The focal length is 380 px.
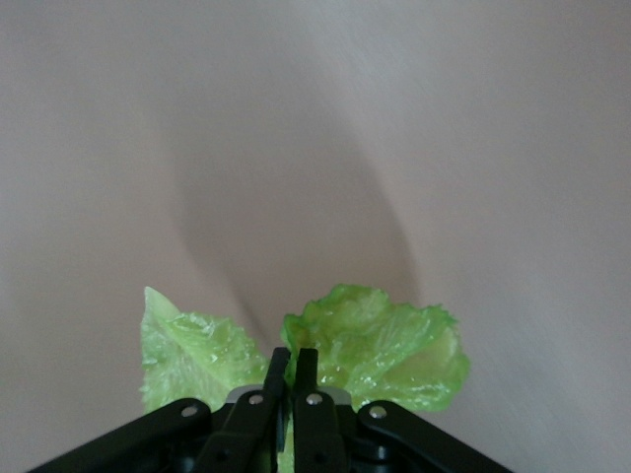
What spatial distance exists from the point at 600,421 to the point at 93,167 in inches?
15.31

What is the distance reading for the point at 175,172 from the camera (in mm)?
273

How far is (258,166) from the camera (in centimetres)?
25.8

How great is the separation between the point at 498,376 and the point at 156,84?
0.304 meters

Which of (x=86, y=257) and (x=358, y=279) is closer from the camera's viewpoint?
(x=358, y=279)

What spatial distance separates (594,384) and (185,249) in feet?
0.931

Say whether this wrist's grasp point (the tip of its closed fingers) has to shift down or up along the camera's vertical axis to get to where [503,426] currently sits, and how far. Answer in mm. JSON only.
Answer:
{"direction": "down", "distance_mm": 60}

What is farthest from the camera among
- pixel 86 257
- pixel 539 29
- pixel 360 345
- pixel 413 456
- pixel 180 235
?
pixel 86 257

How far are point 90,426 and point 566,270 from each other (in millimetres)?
389

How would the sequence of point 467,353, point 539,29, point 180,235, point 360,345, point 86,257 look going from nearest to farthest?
point 360,345 → point 539,29 → point 467,353 → point 180,235 → point 86,257

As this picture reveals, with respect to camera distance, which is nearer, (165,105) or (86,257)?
(165,105)

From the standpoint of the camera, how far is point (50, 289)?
31.5 centimetres

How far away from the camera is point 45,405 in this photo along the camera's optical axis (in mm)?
337

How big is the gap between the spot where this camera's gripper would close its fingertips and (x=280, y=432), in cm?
3.7

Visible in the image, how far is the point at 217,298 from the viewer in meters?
0.281

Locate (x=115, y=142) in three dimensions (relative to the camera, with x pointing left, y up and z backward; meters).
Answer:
(0.150, 0.073, -0.281)

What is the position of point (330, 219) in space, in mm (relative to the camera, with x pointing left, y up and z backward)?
(-8, 14, -253)

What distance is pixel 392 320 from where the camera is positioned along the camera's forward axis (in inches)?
6.48

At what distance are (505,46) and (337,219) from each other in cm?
13.9

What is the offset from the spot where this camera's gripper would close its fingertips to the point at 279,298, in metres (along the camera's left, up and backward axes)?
(0.017, 0.022, -0.106)

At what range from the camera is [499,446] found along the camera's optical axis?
0.252m

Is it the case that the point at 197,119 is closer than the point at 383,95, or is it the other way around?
the point at 383,95

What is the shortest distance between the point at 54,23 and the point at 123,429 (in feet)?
1.005

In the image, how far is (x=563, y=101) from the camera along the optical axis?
0.214 m

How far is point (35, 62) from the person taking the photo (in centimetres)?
28.5

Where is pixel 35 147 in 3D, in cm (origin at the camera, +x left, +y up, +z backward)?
(22.1, 7.3, -29.7)

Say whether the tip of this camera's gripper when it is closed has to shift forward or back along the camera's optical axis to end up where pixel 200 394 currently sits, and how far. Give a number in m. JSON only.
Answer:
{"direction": "forward", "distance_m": 0.019}
